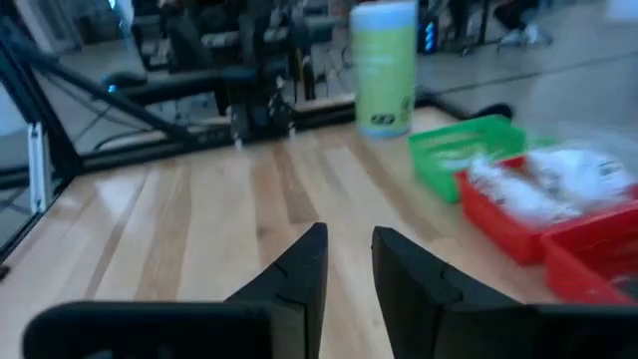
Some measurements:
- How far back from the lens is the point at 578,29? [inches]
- 201in
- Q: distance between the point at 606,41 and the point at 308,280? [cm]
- 619cm
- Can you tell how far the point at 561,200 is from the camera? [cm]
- 31cm
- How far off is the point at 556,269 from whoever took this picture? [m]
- 0.27m
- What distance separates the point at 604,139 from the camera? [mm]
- 2267mm
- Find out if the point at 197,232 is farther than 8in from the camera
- yes
